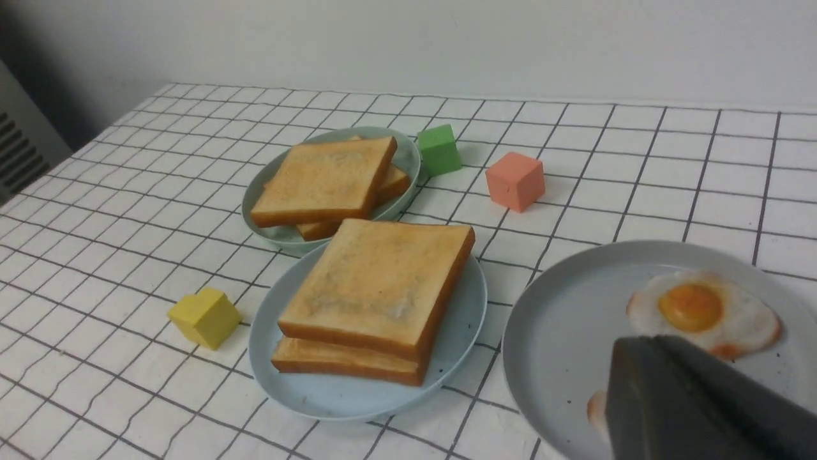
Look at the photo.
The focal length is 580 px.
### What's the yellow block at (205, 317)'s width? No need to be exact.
0.05 m

